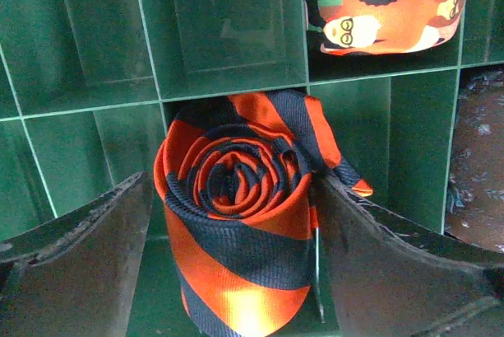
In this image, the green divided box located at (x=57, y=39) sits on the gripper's left.
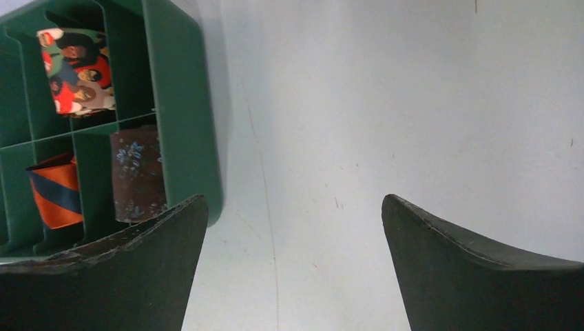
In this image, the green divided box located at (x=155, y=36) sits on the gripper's left.
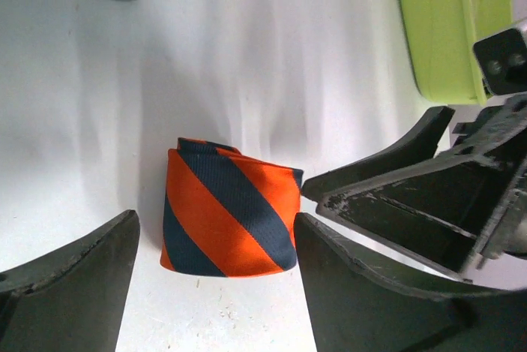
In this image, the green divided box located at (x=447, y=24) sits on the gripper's right.
